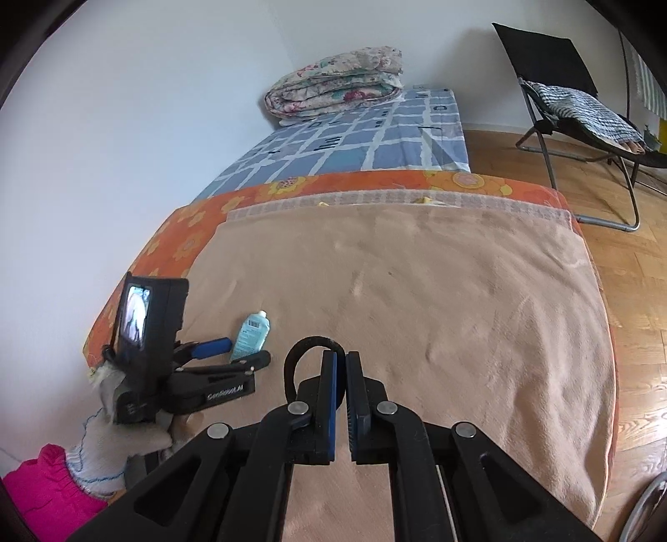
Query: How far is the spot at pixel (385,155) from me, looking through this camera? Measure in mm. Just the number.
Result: 578
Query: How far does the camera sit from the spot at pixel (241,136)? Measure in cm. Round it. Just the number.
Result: 107
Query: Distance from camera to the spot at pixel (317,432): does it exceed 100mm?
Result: no
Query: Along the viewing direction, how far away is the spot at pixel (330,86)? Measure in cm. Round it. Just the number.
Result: 98
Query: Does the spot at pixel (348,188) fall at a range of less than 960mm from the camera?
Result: yes
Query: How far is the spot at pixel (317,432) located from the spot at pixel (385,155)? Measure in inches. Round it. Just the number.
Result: 26
